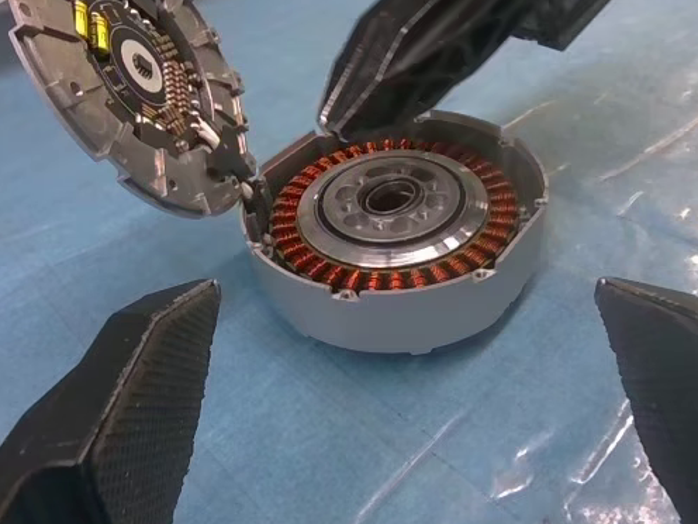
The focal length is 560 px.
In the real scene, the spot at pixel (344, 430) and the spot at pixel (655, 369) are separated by 8.3cm, point to point.
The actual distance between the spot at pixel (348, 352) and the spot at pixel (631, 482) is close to 7.7cm.
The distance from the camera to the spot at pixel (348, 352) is 16.2cm.
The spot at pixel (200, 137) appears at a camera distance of 14.7cm.
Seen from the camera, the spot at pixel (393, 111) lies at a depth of 14.0cm.
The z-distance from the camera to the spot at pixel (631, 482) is 12.7cm.
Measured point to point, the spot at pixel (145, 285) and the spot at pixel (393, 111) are 10.8cm apart.
